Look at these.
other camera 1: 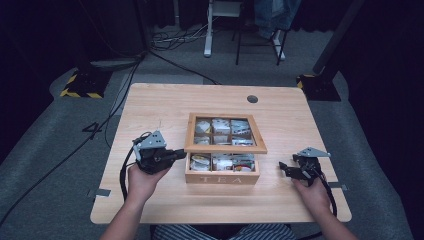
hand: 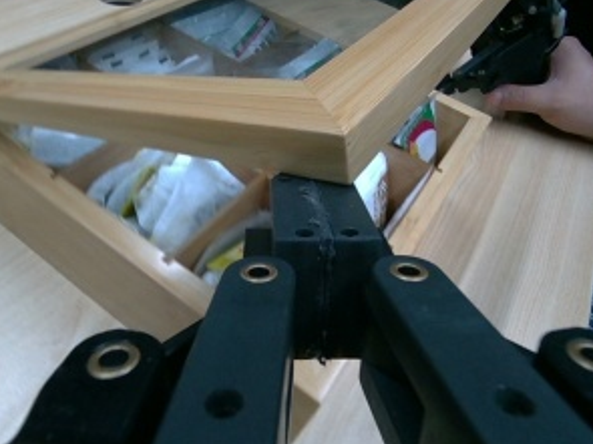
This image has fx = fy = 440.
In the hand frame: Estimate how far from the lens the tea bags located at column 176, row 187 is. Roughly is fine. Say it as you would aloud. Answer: twenty-one centimetres
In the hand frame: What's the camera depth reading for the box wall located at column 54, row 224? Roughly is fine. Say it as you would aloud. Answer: twenty centimetres
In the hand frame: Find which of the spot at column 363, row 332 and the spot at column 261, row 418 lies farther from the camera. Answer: the spot at column 363, row 332
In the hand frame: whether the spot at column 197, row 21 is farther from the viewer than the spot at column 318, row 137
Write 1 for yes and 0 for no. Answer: 1
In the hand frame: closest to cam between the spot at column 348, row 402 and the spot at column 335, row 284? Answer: the spot at column 335, row 284
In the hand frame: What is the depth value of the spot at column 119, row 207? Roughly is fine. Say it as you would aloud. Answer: twenty centimetres
